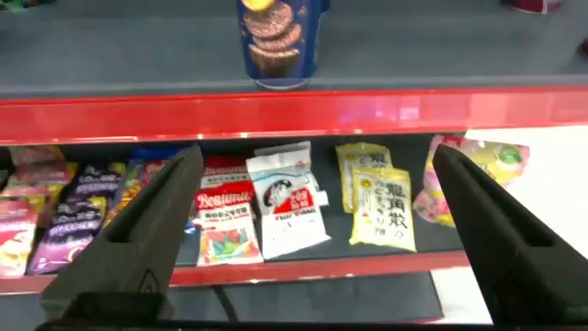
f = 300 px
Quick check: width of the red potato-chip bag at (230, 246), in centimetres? Probably around 11.2 centimetres.
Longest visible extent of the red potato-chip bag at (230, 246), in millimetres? Around 169 millimetres long.
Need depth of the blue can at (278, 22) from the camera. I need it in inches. Looks like 8.5 inches.
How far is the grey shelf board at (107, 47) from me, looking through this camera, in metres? The grey shelf board at (107, 47) sits about 0.306 metres away.
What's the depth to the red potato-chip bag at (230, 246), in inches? About 23.6 inches from the camera.
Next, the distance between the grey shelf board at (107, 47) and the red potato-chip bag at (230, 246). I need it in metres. The distance is about 0.415 metres.
